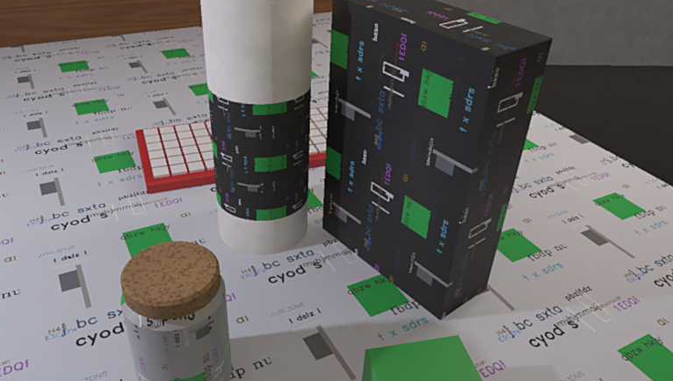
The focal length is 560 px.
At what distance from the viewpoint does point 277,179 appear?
0.489 meters

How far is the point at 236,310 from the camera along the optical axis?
47.1 centimetres

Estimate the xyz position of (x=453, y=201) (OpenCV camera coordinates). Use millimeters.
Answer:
(86, 8, 414)

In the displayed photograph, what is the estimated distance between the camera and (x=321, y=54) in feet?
3.238

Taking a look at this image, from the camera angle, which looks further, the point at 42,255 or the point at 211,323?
the point at 42,255

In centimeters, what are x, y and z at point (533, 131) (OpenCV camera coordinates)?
(27.2, -8.1, 77.6)

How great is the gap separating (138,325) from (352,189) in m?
0.229

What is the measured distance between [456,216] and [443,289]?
7.2 cm

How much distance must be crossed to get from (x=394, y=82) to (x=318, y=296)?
19.5 cm

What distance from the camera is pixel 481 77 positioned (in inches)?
14.15

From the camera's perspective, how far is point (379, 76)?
1.414ft

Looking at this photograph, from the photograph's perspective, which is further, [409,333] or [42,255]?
[42,255]

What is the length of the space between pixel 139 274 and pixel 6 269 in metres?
0.226

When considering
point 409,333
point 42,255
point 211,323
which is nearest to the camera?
point 211,323

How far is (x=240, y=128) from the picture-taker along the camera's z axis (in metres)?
0.459

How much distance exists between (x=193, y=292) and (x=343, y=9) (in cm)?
24.3

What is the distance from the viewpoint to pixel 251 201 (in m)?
0.497

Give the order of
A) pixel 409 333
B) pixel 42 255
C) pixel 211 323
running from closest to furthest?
pixel 211 323
pixel 409 333
pixel 42 255

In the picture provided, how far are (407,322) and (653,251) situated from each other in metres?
0.281

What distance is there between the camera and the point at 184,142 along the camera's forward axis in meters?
0.669

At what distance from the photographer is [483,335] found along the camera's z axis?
1.514ft

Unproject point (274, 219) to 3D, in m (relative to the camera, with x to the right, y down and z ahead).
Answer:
(-0.056, 0.026, 0.511)
